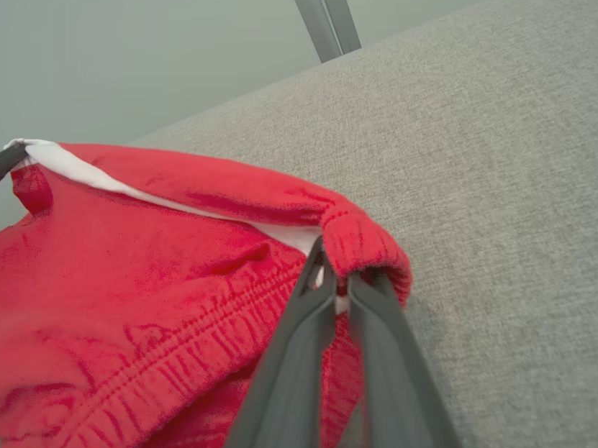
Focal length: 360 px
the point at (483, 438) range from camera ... 0.090 metres
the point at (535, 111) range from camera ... 0.151 metres
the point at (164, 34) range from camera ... 0.570 metres
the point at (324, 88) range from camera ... 0.260 metres
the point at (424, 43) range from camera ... 0.246 metres
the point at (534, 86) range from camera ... 0.162 metres
